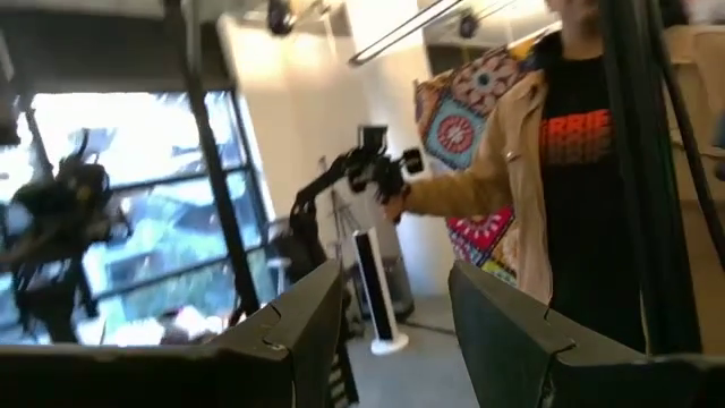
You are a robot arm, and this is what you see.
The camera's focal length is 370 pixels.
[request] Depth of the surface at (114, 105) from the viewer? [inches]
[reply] 120.0 inches
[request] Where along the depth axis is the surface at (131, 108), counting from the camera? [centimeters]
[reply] 313.4 centimeters
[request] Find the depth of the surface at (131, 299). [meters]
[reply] 3.100 meters
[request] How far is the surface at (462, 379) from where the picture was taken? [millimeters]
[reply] 2165 millimeters
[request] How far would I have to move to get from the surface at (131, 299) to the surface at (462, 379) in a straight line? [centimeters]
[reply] 274.6 centimeters
